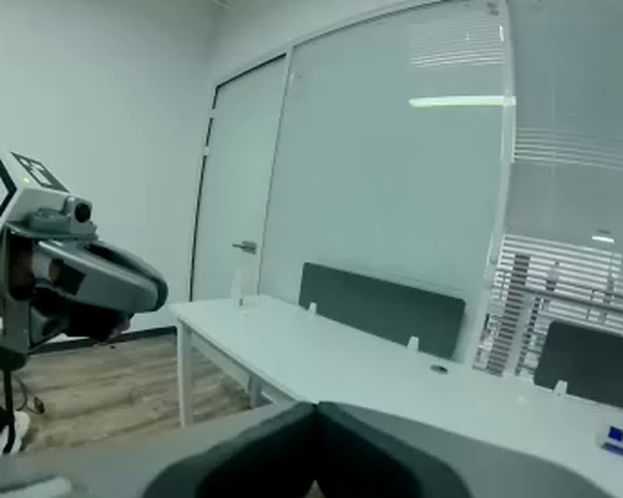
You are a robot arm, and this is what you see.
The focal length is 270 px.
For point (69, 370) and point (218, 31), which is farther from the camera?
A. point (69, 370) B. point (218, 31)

B

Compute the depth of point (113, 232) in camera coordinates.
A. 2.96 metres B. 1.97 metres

B

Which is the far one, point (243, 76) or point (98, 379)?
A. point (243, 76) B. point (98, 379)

A

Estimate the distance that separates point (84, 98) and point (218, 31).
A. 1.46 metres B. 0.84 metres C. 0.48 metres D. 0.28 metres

A

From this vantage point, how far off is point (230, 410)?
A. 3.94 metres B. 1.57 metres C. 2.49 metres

B

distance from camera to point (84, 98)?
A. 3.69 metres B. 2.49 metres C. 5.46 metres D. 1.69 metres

D

